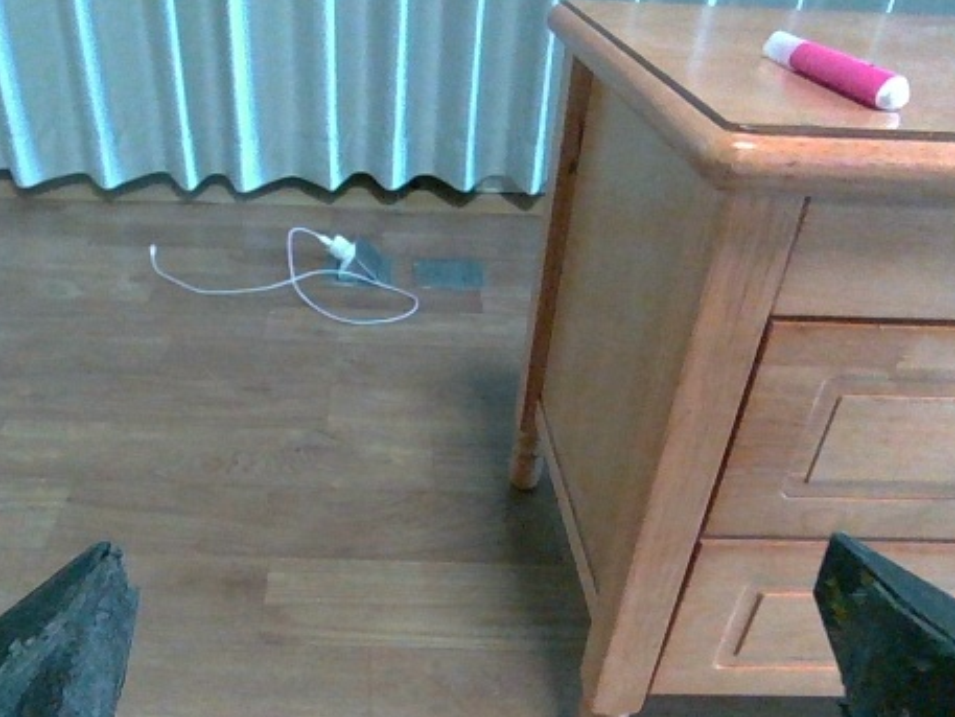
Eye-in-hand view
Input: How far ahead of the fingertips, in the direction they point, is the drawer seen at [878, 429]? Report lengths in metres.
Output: The drawer seen at [878, 429] is 0.312 m ahead.
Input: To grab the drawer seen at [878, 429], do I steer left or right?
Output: right
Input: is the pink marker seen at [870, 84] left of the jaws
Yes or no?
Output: No.
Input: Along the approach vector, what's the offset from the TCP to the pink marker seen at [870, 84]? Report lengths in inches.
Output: I'd say 13.5 in.
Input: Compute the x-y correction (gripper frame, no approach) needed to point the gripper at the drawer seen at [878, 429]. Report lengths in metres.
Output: It's 0.264 m to the right and 0.169 m down.
